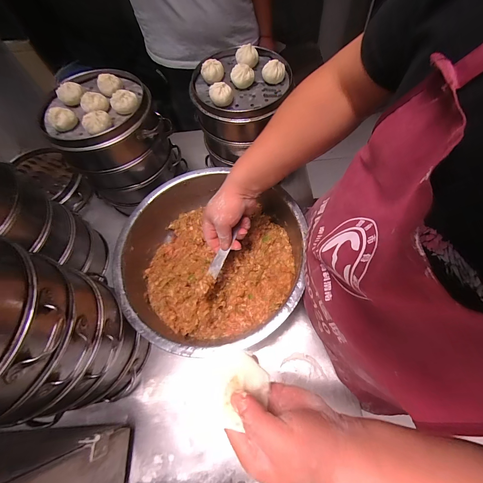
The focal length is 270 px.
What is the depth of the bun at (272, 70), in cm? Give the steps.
Edge pixels: (273, 59), (273, 85)
Physical size ≈ 4.8 cm
Size in pixels = 85 − 59 = 26 px
Depth = focal length × physical size ÷ size in pixels = 270 × 4.8 ÷ 26 = 49.8 cm
